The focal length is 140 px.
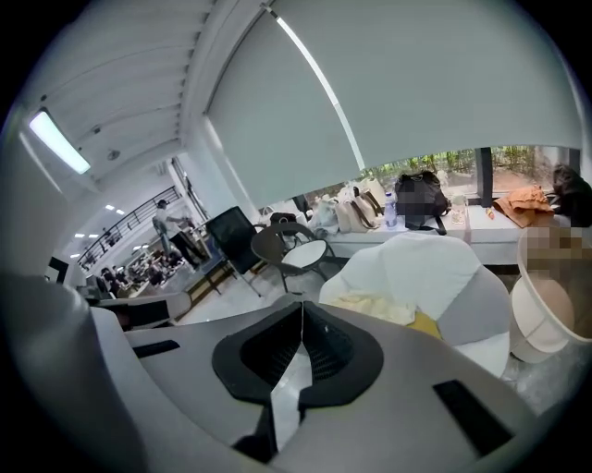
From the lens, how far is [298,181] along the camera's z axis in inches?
51.39

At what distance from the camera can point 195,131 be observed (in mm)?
1533

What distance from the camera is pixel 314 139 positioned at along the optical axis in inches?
37.72

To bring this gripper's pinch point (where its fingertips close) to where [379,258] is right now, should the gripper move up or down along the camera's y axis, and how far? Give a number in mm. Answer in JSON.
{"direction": "down", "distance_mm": 58}

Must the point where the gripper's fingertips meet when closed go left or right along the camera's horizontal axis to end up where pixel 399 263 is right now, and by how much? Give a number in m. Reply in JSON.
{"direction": "right", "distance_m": 0.466}

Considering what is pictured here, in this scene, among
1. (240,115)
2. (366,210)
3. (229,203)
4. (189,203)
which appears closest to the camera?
(366,210)

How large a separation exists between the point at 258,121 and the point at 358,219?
51.99 inches

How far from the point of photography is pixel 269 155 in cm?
131.8

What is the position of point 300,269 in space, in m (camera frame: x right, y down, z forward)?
(-0.015, 0.207, 0.868)

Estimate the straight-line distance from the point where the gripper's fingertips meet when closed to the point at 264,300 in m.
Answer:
1.48

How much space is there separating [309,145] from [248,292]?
1.73m

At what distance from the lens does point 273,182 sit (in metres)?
1.53

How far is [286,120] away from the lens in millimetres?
976

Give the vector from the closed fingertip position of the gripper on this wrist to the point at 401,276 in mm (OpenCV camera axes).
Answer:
(476, 137, 463)

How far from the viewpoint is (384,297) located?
1.982 ft

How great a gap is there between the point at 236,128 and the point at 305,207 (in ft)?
4.23

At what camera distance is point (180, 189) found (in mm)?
4593

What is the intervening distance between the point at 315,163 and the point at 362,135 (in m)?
0.43

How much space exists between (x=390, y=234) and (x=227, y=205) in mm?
2436

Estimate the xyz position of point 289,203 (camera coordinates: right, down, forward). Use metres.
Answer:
(-0.192, -0.470, 1.965)

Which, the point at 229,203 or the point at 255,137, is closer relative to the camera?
the point at 255,137

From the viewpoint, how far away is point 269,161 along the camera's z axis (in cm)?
136.5

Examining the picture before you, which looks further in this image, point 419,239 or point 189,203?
point 189,203

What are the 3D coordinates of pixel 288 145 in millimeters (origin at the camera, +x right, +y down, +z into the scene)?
(-129, -815, 1122)

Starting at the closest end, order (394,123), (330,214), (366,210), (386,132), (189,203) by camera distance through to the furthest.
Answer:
(394,123) < (386,132) < (366,210) < (330,214) < (189,203)

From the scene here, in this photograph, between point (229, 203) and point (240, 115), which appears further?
point (229, 203)

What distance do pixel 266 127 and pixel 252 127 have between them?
24.0 centimetres
